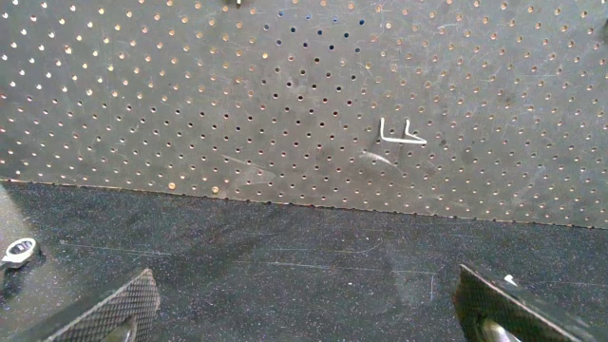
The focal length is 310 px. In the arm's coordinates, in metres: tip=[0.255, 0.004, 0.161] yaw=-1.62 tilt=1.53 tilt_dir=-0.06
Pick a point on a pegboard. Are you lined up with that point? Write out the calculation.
Pegboard: pixel (284, 95)
Spot straight below the gripper: below the picture
Error right in the picture ~ -0.029 m
Error up in the picture ~ 0.254 m
Picture right, in the arm's axes = (cos(yaw), sin(yaw)) = (cos(-1.62), sin(-1.62)) = (-0.049, -0.999)
Picture up, in the arm's axes = (-sin(yaw), cos(yaw)) = (0.999, -0.049)
Move = error right * picture right + error up * picture up = -0.029 * (-0.049, -0.999) + 0.254 * (0.999, -0.049) = (0.255, 0.017) m
Target = tip + move = (0.255, 0.004) + (0.255, 0.017) = (0.510, 0.021) m
Length of the move = sqrt(0.255**2 + 0.017**2) = 0.256 m
Lined up (within 0.02 m)? 0.256 >= 0.02, so no
